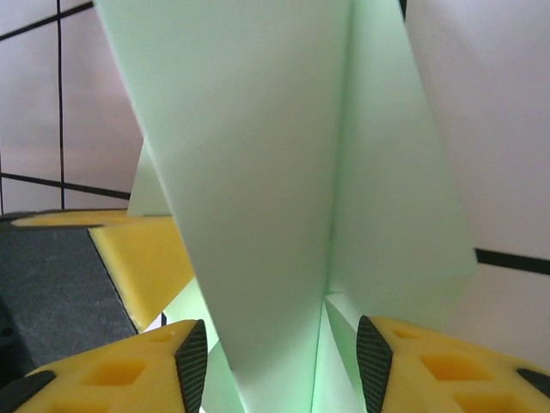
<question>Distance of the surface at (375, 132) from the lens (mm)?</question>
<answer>100 mm.</answer>
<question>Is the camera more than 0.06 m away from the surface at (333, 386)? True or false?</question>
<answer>True.</answer>
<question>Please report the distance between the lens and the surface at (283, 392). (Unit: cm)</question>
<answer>11.6 cm.</answer>
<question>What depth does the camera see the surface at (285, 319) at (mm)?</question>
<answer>110 mm.</answer>
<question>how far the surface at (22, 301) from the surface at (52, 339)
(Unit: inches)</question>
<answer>0.6 in.</answer>
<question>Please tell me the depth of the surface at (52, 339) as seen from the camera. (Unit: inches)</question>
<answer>4.0 in.</answer>
